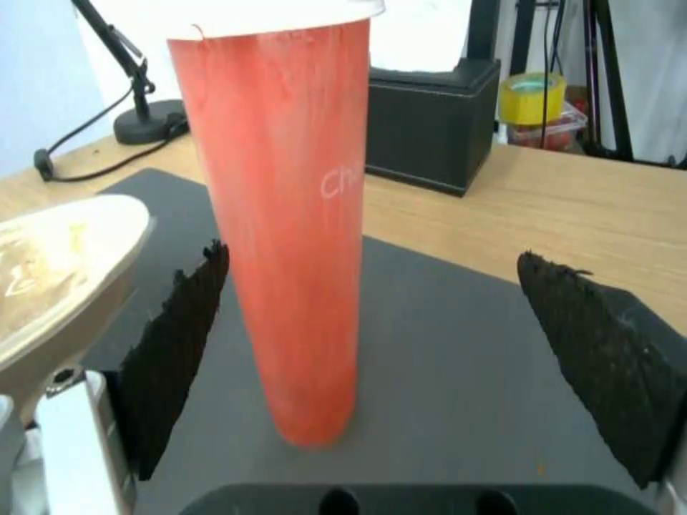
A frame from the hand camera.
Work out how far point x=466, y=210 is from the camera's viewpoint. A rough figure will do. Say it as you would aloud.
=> Thirty-eight centimetres.
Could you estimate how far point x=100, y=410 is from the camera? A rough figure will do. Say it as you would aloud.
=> Six centimetres.
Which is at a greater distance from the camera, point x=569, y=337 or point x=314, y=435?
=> Point x=314, y=435.
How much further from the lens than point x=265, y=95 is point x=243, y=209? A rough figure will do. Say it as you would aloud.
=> Two centimetres.
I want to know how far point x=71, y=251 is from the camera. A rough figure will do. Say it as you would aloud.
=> Twenty-nine centimetres.
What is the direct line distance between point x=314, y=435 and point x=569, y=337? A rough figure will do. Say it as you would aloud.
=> Fifteen centimetres.
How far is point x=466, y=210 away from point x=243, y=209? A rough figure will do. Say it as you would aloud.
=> Thirty centimetres.
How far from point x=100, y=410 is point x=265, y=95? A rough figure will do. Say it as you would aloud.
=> Eight centimetres.
